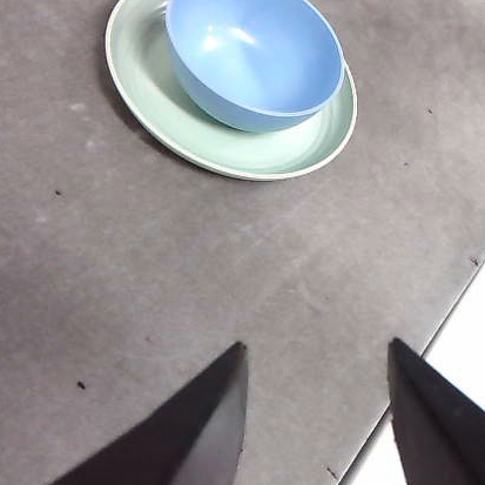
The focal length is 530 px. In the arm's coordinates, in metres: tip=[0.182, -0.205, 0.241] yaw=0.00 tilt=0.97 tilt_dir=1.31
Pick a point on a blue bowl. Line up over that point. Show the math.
Blue bowl: at (257, 56)
Where the gripper would land: (182, 482)
Error right in the picture ≈ 0.014 m
Error up in the picture ≈ 0.324 m
Picture right, in the arm's axes = (cos(yaw), sin(yaw)) = (cos(0.00), sin(0.00)) = (1.000, 0.000)
Picture up, in the arm's axes = (-sin(yaw), cos(yaw)) = (0.000, 1.000)
Move = error right × picture right + error up × picture up = 0.014 × (1.000, 0.000) + 0.324 × (0.000, 1.000) = (0.014, 0.324) m
New position = tip + move = (0.182, -0.205) + (0.014, 0.324) = (0.196, 0.119) m
Distance to move = √(0.014² + 0.324²) = 0.324 m
Already lined up (within 0.02 m)? 0.324 ≥ 0.02, so no
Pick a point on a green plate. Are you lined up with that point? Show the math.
Green plate: at (137, 51)
Where the gripper would land: (182, 482)
Error right in the picture ≈ -0.077 m
Error up in the picture ≈ 0.290 m
Picture right, in the arm's axes = (cos(yaw), sin(yaw)) = (cos(0.00), sin(0.00)) = (1.000, 0.000)
Picture up, in the arm's axes = (-sin(yaw), cos(yaw)) = (0.000, 1.000)
Move = error right × picture right + error up × picture up = -0.077 × (1.000, 0.000) + 0.290 × (0.000, 1.000) = (-0.077, 0.290) m
New position = tip + move = (0.182, -0.205) + (-0.077, 0.290) = (0.105, 0.085) m
Distance to move = √((-0.077)² + 0.290²) = 0.300 m
Lined up (within 0.02 m)? 0.300 ≥ 0.02, so no
